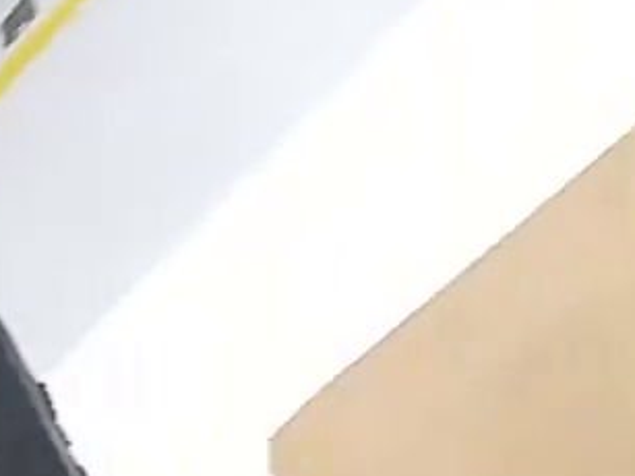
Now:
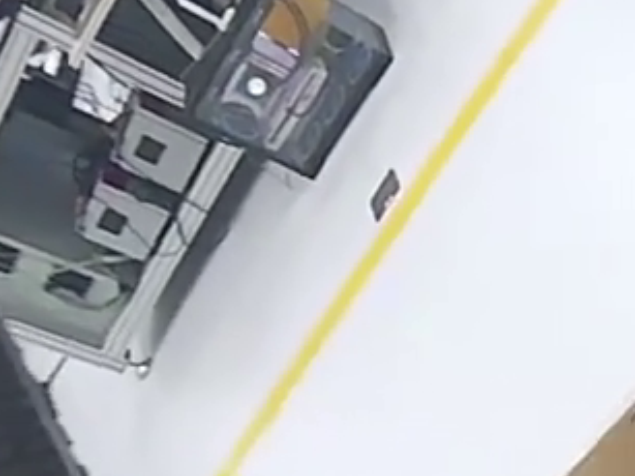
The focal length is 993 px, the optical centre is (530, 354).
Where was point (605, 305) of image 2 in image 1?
[259, 145]
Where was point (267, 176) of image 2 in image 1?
out of view
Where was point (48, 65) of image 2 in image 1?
out of view
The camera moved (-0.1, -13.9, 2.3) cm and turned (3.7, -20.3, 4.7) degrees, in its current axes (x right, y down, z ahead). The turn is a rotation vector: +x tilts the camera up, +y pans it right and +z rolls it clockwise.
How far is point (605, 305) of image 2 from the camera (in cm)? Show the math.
In image 1: (259, 145)
Lens distortion: small
Corrected for the turn = (259, 145) rotated by (-3.7, 20.3, -4.7) degrees = (605, 225)
Parallax in y = 225 - 305 = -80 px
Pixels from centre = 225 - 354 = -129 px
Depth = (focal length × move down - pixels from centre × move ahead) / parallax = (993 × (-13.9) - (-129) × 2.3) / (-80) = (-13802.7 - (-296.7)) / (-80) = -13506 / (-80) = 168.8 cm
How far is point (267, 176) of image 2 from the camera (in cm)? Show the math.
In image 1: out of view, so can't triangulate
Depth ≈ 329.2 cm
